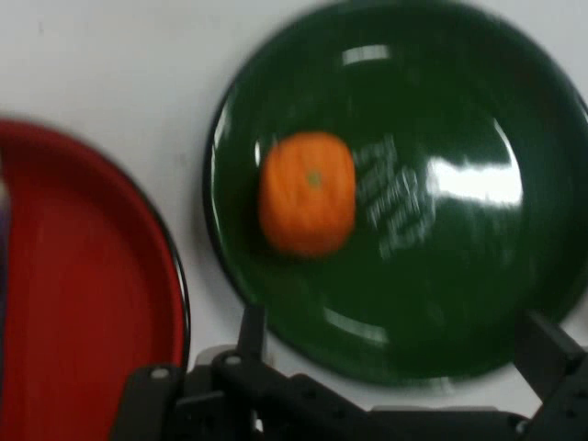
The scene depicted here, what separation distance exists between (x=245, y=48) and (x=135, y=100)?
0.077m

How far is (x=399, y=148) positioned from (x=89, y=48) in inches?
8.10

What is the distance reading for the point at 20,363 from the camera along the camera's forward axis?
1.032 feet

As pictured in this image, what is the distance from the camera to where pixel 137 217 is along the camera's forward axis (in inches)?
11.96

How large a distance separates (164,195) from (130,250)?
39 millimetres

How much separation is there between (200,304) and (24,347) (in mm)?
101

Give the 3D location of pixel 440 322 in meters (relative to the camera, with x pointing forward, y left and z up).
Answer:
(0.322, -0.084, -0.059)

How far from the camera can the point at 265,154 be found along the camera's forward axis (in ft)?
1.117

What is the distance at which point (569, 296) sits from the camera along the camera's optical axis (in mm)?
323

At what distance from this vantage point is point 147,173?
34.0 cm

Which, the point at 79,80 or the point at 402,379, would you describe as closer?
the point at 402,379

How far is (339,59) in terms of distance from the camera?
351 millimetres

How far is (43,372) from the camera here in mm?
314

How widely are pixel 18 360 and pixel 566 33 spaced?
1.276 ft

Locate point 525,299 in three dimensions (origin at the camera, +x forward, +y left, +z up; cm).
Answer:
(32.6, -13.4, -4.6)

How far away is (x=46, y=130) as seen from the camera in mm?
309

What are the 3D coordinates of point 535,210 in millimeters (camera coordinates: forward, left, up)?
(337, -145, 5)

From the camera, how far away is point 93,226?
32.7cm

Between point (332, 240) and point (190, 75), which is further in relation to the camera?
point (190, 75)

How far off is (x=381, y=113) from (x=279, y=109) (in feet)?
0.209

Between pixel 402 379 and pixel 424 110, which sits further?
pixel 424 110
